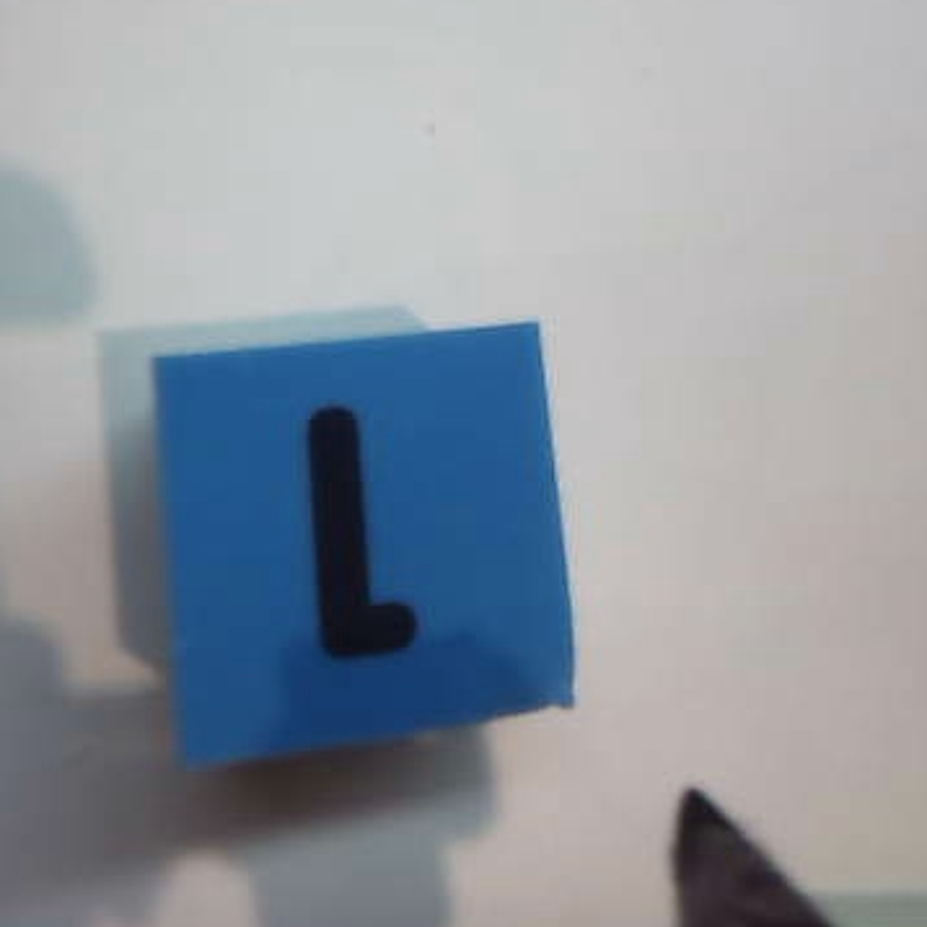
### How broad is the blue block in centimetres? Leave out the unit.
4.9

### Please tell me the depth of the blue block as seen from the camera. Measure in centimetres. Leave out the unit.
14.5

